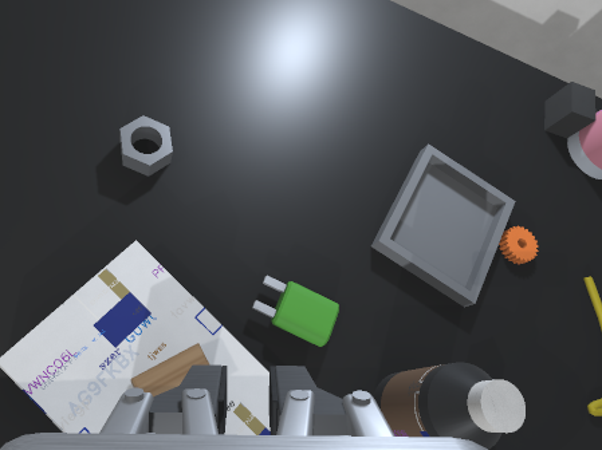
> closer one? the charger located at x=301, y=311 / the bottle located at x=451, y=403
the bottle
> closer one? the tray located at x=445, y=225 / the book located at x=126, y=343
the book
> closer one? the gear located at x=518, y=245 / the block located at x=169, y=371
the block
